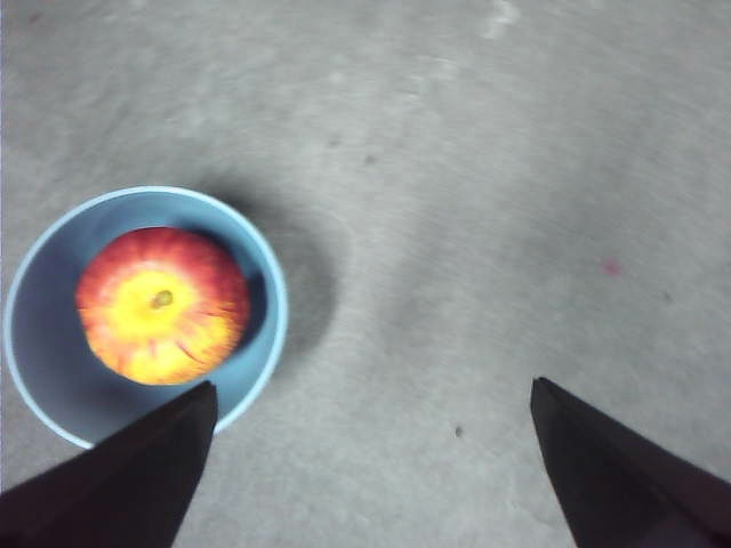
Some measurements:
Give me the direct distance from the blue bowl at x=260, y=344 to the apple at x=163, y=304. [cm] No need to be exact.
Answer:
5 cm
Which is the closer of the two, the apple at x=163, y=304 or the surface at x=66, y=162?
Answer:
the apple at x=163, y=304
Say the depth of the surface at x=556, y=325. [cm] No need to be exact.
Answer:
30 cm
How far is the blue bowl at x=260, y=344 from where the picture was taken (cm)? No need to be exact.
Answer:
26 cm
